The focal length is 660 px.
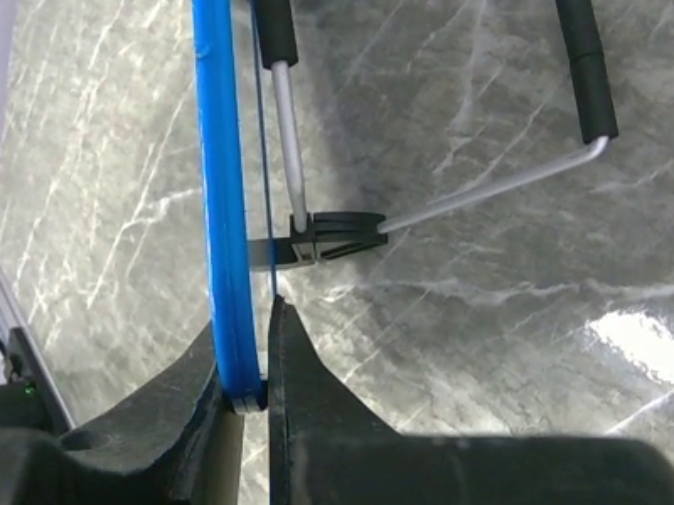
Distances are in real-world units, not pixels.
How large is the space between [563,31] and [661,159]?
2.14 inches

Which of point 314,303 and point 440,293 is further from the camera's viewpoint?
point 314,303

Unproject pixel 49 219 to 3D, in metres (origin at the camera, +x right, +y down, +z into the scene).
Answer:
(-0.280, -0.032, 0.623)

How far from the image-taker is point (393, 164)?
29.2cm

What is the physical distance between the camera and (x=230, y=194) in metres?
0.10

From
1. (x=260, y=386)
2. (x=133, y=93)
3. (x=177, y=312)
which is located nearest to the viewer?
(x=260, y=386)

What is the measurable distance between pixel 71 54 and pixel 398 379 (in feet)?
1.43

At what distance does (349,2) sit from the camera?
1.002 feet

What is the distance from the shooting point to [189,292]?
427 mm

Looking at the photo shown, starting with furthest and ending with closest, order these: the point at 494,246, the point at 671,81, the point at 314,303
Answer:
the point at 314,303 > the point at 494,246 > the point at 671,81

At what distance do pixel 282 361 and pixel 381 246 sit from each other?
0.20 m

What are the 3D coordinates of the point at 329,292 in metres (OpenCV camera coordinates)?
(-0.004, 0.019, 0.327)

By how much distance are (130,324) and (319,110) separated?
0.853 ft

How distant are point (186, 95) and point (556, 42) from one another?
0.839ft

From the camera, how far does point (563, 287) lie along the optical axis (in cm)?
23.7

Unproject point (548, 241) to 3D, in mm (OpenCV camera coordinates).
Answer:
(74, -4, 240)

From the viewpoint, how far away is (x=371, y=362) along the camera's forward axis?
1.012 ft

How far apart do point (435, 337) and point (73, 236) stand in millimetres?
410

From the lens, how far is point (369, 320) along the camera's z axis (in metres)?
0.31

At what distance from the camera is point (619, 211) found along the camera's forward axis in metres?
0.22

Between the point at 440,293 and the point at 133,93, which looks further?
the point at 133,93

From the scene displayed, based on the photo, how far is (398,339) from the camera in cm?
29.6
